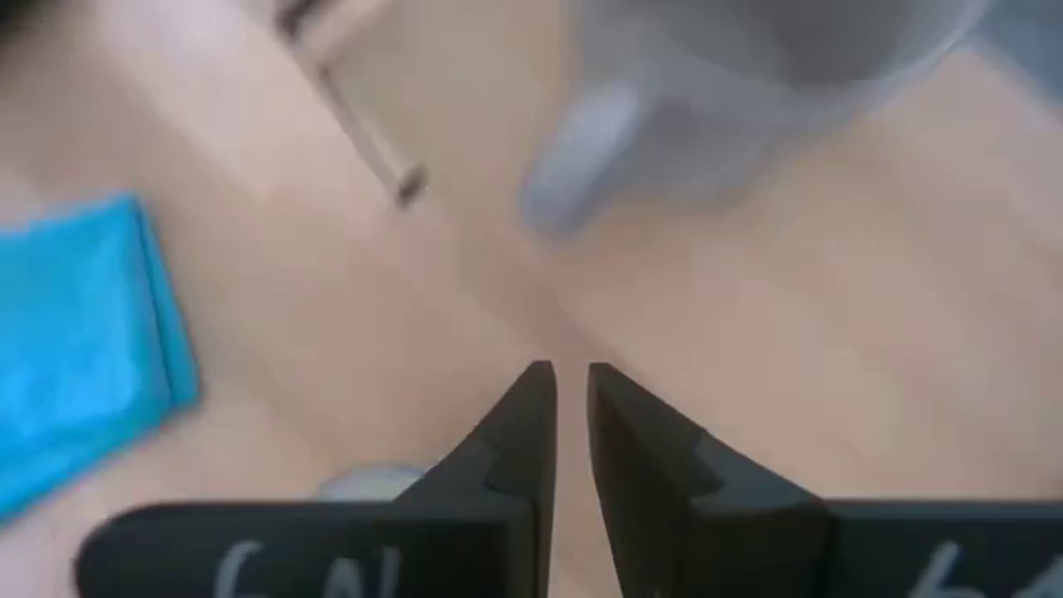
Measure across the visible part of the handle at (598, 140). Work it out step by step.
Real span ≈ 4.1 cm
Endpoints: (539, 229), (636, 84)
Span in the image = √((636 − 539)² + (229 − 84)²) = 174 px
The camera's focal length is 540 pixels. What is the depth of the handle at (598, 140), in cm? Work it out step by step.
Depth = focal length × real span ÷ span in the image = 540 × 4.1 ÷ 174 = 12.7 cm
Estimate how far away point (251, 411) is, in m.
0.34
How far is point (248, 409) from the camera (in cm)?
34.4
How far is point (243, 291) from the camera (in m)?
0.36
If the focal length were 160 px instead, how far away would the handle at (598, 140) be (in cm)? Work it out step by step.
Depth = focal length × real span ÷ span in the image = 160 × 4.1 ÷ 174 = 3.8 cm
